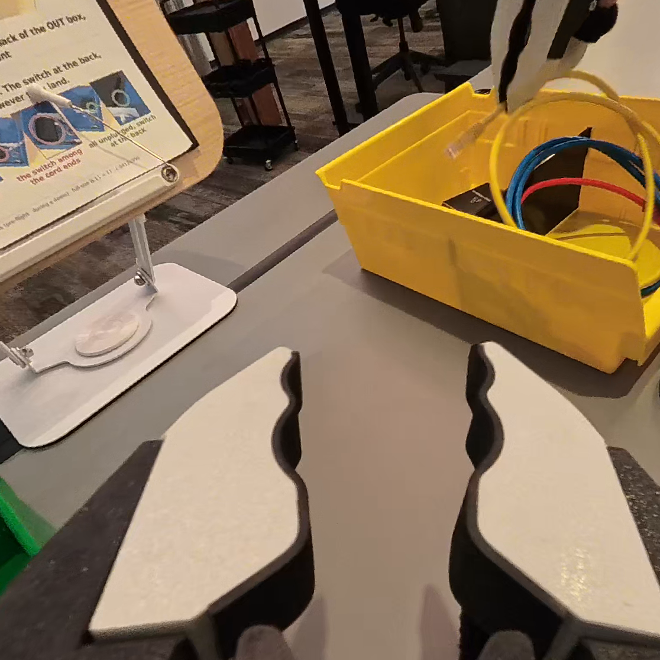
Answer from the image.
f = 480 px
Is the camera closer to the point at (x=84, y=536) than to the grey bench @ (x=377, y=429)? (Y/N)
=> Y
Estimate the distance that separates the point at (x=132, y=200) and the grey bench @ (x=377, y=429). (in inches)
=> I'd say 9.7 inches.
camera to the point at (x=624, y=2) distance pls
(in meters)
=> I'd estimate 1.055 meters.
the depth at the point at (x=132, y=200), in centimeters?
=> I'd say 38.6 centimeters.
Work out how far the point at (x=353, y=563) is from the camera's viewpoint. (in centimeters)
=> Roughly 26.5 centimeters.
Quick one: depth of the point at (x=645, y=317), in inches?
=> 10.9 inches.
